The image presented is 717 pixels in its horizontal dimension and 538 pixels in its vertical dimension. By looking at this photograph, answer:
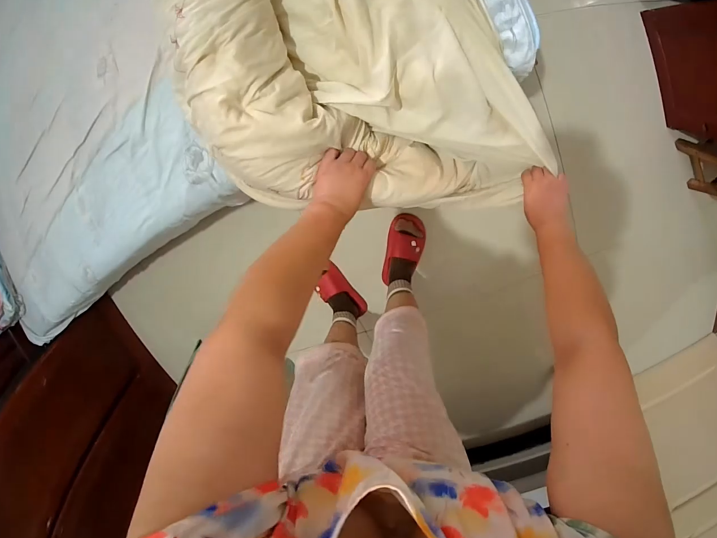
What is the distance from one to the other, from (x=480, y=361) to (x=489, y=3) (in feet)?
4.142

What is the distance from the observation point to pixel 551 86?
77.3 cm

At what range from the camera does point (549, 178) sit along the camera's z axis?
1.628ft

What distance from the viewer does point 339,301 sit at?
1155mm

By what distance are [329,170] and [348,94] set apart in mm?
118

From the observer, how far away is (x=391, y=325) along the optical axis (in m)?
0.798

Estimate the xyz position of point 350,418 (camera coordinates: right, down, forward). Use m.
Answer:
(-0.024, 0.301, 0.659)

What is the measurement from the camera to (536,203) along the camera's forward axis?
0.493 metres

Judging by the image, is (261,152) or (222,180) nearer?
(261,152)

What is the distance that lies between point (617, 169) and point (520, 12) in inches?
28.48

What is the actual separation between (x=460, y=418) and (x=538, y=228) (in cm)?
131.7

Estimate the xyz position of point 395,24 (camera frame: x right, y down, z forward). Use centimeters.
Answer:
(3.6, -33.6, 39.1)

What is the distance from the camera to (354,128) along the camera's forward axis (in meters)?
0.502

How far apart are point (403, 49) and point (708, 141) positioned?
1177mm

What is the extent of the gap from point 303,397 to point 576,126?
1.033 metres

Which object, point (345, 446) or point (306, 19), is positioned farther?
point (345, 446)

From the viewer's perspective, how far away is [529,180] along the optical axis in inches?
20.51

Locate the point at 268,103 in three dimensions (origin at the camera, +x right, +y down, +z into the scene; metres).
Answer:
(-0.126, -0.212, 0.409)

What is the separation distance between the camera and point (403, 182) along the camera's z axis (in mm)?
573

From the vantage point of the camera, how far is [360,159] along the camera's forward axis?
0.524 m
